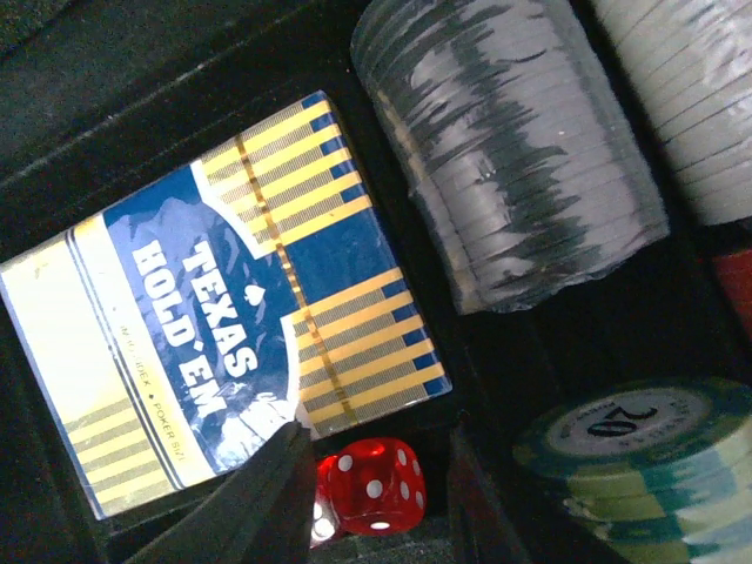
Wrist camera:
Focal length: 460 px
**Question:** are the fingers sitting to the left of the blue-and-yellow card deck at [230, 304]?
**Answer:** No.

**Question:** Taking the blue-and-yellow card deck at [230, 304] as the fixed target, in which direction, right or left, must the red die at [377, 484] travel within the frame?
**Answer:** Left.

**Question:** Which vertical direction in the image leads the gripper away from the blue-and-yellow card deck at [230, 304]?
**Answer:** Down.

